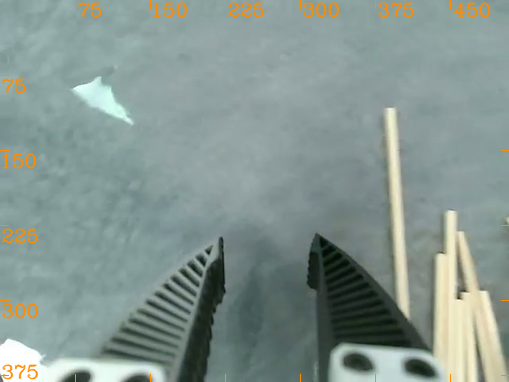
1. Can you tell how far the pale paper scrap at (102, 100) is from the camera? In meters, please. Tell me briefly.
Depth: 0.190 meters.
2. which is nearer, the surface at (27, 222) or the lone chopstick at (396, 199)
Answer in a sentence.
The surface at (27, 222) is in front.
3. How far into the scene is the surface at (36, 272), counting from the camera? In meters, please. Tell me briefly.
About 0.161 meters.
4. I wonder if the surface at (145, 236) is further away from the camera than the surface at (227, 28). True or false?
false
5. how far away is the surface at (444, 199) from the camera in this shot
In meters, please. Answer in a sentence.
It's roughly 0.213 meters from the lens.
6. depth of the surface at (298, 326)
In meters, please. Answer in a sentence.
I'd say 0.176 meters.
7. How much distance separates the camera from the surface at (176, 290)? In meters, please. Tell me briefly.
Close to 0.100 meters.
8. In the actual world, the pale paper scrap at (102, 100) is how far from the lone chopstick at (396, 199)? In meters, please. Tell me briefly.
Somewhere around 0.169 meters.
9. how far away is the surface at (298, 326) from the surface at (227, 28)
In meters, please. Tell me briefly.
approx 0.175 meters
